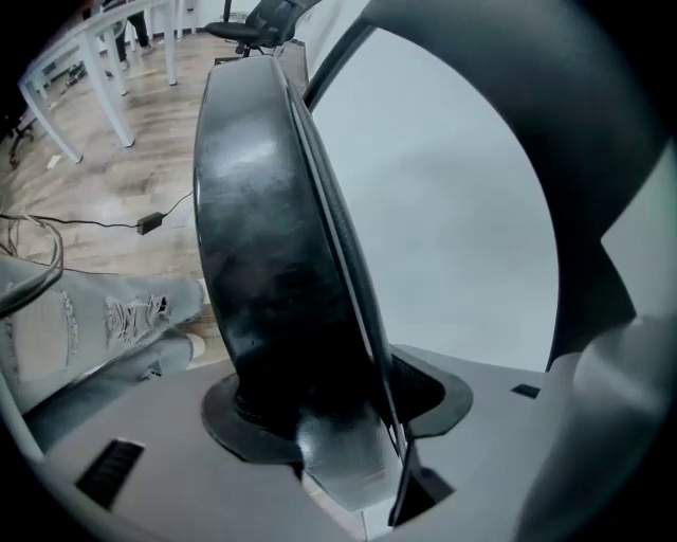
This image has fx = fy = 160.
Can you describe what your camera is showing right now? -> A fisheye view shows a large, shiny black curved piece in the middle, a person's ripped jeans at the left, and a room with a wood-look floor, a white table and a black office chair behind.
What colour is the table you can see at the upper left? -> White
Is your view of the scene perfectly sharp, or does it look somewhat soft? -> Somewhat soft
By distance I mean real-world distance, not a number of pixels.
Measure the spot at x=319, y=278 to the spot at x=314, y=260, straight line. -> 9 millimetres.
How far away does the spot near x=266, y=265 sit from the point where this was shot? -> 70 millimetres.
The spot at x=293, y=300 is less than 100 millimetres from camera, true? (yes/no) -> Yes.
